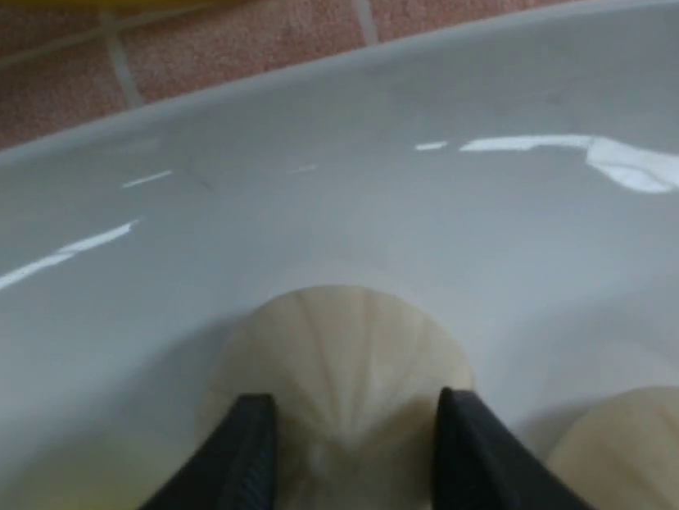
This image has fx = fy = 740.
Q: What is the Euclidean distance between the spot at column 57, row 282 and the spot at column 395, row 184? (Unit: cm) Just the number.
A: 6.8
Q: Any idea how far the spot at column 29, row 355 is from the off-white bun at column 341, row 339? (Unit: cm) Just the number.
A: 6.5
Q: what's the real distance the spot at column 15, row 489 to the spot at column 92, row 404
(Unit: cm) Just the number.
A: 2.3
